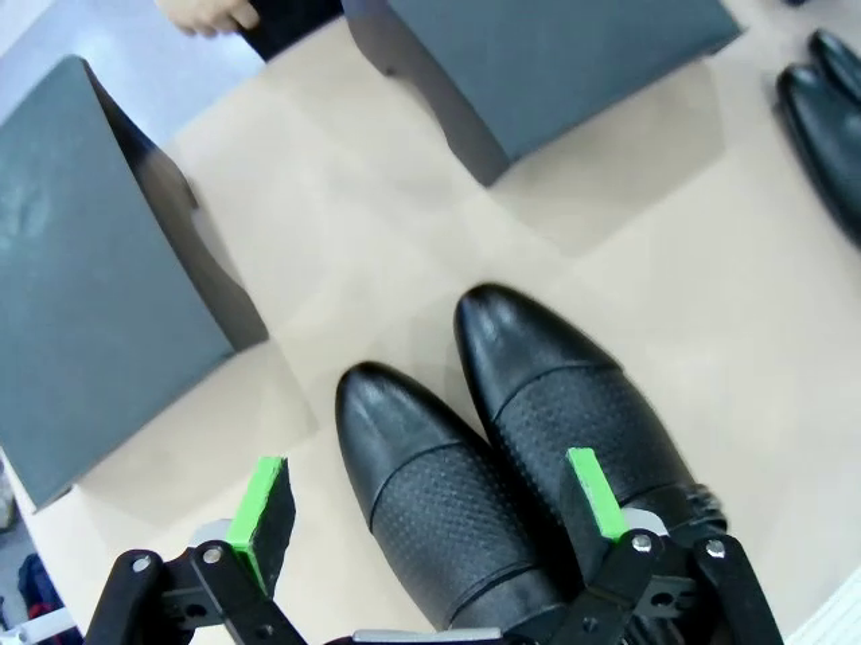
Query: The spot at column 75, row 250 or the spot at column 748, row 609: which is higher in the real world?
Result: spot at column 748, row 609
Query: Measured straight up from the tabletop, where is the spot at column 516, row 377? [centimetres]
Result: 4.6
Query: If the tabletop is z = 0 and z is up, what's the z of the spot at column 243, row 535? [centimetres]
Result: 18.9
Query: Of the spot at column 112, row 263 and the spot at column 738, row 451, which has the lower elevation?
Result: spot at column 738, row 451
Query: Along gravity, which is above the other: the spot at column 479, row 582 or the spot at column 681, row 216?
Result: spot at column 479, row 582
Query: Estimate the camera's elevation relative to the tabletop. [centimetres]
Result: 29.0
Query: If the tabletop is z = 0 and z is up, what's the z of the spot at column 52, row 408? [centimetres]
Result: 7.5
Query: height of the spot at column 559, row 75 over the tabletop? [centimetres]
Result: 6.9
